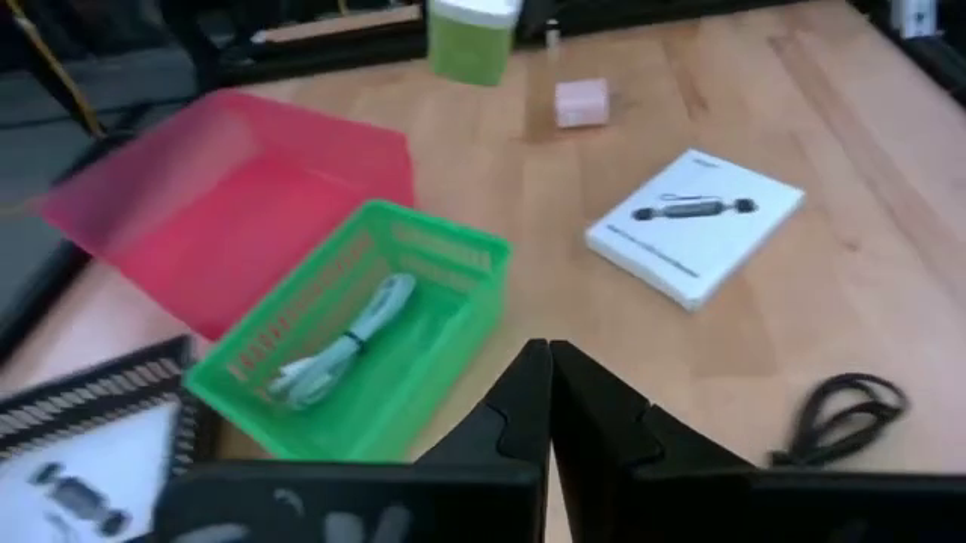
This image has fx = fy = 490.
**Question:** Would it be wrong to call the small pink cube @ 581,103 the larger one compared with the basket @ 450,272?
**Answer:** yes

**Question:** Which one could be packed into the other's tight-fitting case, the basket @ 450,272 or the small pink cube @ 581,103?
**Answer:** the small pink cube

